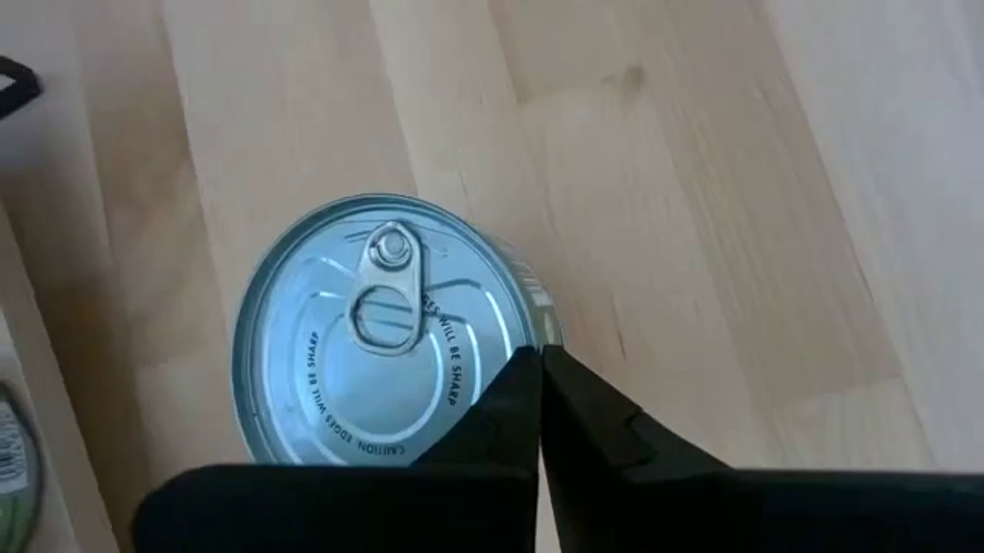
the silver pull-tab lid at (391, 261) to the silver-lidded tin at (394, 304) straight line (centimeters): 1.0
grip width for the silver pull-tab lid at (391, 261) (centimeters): 1.7
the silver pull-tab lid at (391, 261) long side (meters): 0.031
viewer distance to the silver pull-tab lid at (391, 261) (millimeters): 116
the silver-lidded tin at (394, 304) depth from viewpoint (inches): 4.6
